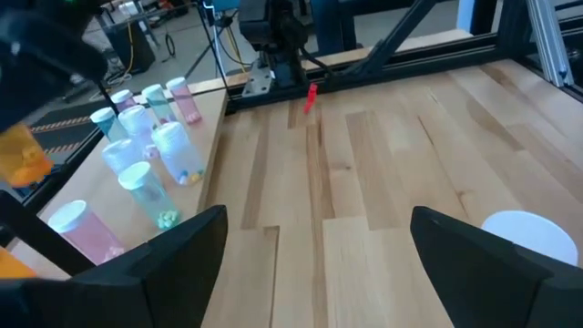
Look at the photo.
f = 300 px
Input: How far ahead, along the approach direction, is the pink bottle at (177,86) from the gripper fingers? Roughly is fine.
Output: 313 mm
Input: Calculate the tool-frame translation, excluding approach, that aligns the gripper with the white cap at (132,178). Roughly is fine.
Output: 141 mm left, 34 mm down
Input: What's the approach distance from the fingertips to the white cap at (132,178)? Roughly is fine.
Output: 122 mm
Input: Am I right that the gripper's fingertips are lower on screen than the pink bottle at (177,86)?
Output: Yes
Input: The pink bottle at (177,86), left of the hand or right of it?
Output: Left
